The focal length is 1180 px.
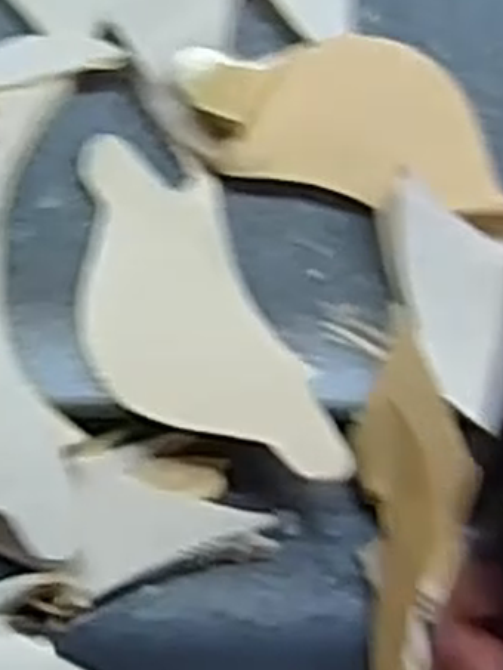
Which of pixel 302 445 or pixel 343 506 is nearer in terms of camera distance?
pixel 302 445

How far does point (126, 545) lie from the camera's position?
1.585 feet

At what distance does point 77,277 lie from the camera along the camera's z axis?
0.494m

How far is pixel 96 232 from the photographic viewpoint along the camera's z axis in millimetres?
498

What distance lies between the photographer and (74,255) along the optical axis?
49.5 centimetres

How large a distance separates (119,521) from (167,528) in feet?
0.065

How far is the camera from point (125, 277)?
49.5 centimetres

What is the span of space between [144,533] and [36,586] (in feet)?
0.156

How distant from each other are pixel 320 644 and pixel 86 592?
0.311 ft

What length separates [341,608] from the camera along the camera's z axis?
0.498 metres

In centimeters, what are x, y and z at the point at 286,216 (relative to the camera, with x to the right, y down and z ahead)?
(1.5, -5.1, 50.8)

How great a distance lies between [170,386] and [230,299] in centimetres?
4.4

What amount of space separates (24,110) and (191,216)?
0.084 m

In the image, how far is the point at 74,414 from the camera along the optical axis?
473 mm

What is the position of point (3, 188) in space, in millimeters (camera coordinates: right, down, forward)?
(-104, -61, 486)

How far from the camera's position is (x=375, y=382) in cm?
48.6

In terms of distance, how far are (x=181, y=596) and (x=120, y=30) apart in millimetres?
243

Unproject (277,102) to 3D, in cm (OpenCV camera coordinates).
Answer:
(1.1, -10.0, 50.5)

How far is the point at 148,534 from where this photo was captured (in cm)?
48.4
